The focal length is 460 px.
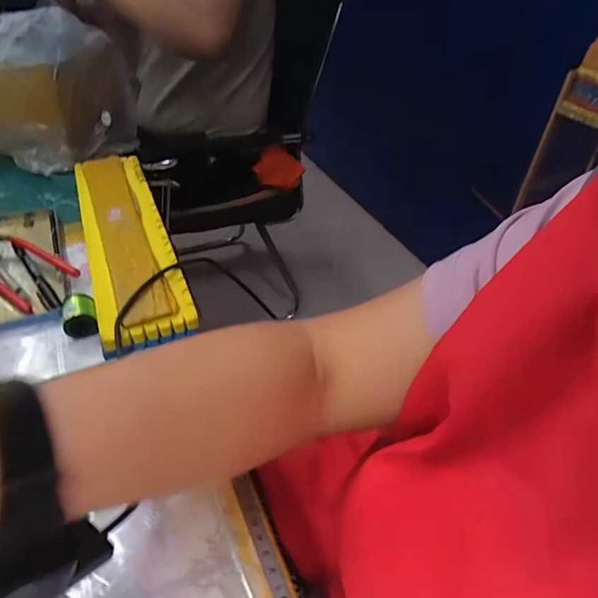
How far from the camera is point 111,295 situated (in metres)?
0.406

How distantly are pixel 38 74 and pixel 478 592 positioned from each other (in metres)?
0.645

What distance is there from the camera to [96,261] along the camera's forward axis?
44.2 centimetres

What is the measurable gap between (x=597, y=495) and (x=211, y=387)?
175 millimetres

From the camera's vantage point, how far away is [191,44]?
0.778 metres

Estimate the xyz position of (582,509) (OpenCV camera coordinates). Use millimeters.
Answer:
(94, 70, 152)

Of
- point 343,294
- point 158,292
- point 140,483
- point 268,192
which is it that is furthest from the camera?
point 343,294

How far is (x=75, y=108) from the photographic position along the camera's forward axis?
1.956ft

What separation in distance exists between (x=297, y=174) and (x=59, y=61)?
537mm

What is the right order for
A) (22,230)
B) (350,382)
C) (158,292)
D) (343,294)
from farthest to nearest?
(343,294) → (22,230) → (158,292) → (350,382)

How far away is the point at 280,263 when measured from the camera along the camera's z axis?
54.41 inches

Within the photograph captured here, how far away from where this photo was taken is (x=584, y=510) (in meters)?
0.151

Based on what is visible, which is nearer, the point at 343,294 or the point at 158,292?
the point at 158,292

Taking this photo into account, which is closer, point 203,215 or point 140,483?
point 140,483

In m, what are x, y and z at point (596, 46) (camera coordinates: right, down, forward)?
(0.519, -0.441, 0.803)

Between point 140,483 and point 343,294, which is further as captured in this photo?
point 343,294

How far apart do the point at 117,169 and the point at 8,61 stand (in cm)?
16.5

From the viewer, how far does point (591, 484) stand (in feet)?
0.496

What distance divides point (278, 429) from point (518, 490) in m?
0.141

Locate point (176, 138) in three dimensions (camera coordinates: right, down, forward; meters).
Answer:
(-0.243, -0.319, 0.912)

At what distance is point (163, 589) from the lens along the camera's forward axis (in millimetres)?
257

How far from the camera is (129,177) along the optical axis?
0.565 metres

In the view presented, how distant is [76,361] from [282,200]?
76.4 cm
